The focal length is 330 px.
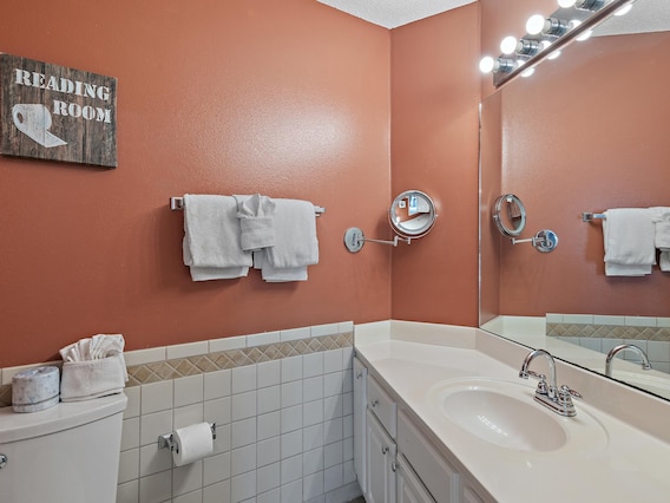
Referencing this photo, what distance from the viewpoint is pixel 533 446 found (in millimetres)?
1045

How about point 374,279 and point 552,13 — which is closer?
point 552,13

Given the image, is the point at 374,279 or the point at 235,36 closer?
the point at 235,36

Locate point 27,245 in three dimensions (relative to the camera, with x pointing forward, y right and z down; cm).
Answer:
(117, -104, -2)

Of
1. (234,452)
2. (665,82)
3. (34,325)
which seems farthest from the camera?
(234,452)

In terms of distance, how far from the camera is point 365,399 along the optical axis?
5.30 feet

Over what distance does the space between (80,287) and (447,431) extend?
1339 millimetres

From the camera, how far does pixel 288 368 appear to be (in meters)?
1.59

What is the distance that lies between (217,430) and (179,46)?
63.8 inches

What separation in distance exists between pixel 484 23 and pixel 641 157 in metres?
1.04

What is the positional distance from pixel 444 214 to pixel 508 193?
1.06 ft

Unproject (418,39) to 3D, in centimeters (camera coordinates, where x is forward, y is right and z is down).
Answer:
(180, 46, -116)

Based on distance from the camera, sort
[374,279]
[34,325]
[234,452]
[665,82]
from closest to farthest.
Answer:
[665,82]
[34,325]
[234,452]
[374,279]

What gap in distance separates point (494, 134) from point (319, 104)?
900 millimetres

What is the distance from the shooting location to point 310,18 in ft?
5.49

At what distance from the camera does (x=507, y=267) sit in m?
1.63

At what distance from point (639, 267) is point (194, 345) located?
1.70m

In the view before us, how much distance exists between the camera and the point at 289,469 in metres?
1.59

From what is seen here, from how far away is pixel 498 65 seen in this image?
4.89 feet

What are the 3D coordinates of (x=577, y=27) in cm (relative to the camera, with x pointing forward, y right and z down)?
(119, 91, -83)

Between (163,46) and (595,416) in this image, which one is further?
(163,46)

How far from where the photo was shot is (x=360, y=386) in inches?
65.4

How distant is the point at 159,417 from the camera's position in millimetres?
1336
